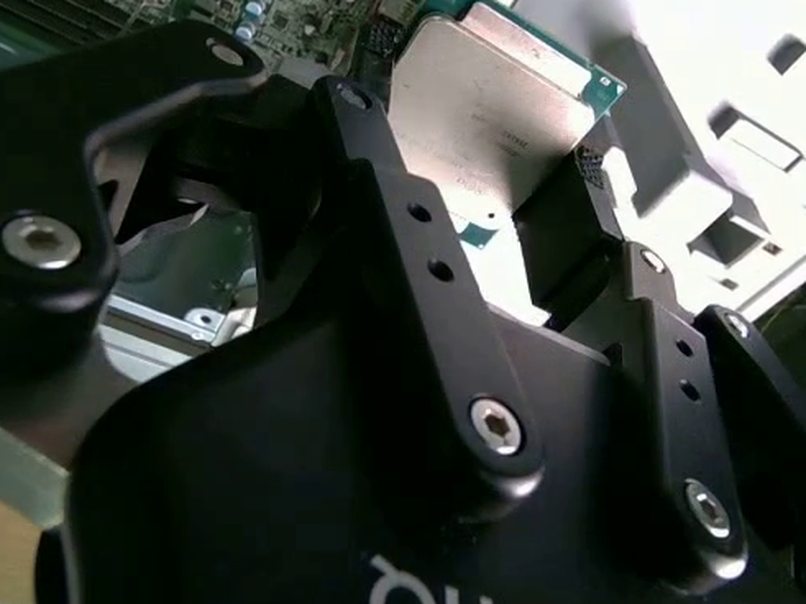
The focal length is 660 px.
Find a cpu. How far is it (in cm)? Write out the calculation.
Location: (496, 97)
Opposite edges: (408, 43), (551, 167)
Span in the image = √((551 - 408)² + (167 - 43)²) = 189 px
Actual span ≈ 4.4 cm
Depth = focal length × actual span / span in the image = 660 × 4.4 / 189 = 15.4 cm
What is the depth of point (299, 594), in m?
0.054
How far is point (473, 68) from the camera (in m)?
0.138
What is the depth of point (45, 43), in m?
0.353
